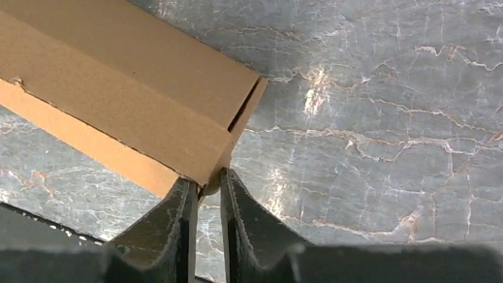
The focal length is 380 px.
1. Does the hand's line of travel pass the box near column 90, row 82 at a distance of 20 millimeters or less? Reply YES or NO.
NO
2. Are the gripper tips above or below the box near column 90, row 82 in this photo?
below
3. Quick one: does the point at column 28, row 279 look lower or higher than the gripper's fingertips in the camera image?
lower
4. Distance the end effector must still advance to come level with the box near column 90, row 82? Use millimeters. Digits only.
32
